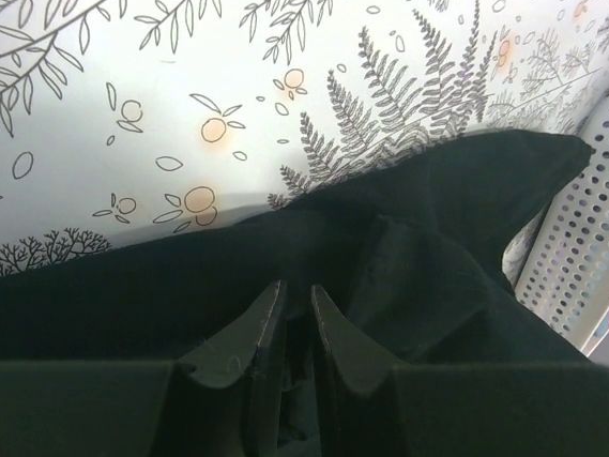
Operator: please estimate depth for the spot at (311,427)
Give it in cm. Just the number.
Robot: 24.4
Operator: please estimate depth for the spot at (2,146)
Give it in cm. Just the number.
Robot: 9.8
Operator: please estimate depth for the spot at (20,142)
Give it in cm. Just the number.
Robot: 10.0
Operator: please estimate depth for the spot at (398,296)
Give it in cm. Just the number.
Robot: 19.1
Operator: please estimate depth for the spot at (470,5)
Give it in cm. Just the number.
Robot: 18.7
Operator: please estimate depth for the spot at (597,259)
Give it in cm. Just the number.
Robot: 36.2
